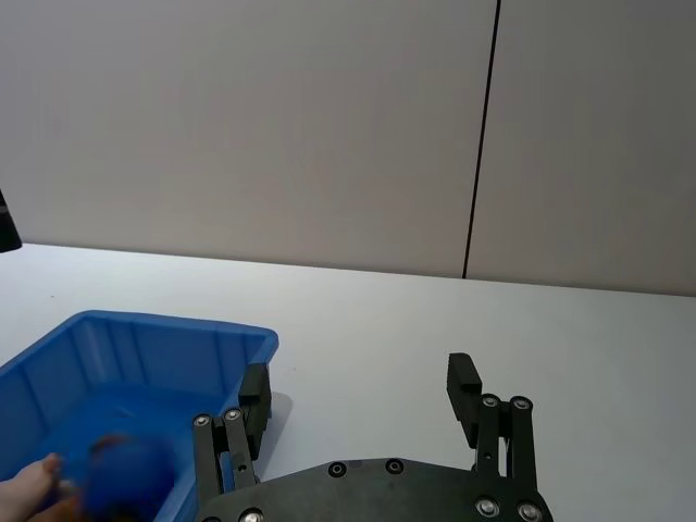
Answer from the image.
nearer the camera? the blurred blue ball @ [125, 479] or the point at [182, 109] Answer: The blurred blue ball @ [125, 479]
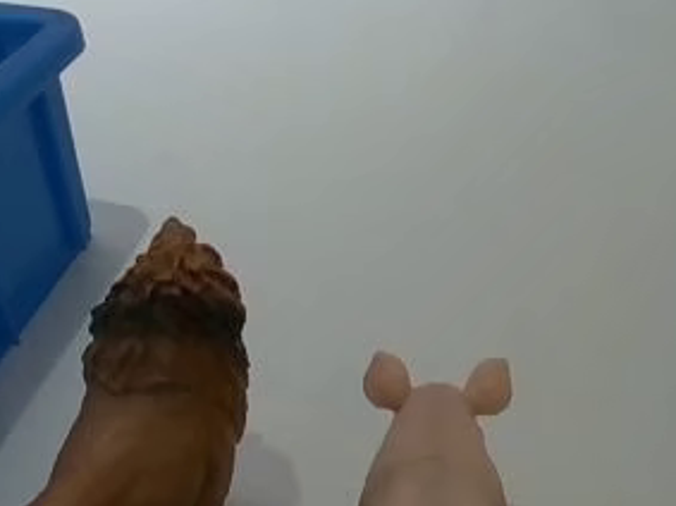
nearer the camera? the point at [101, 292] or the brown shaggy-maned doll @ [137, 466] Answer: The brown shaggy-maned doll @ [137, 466]
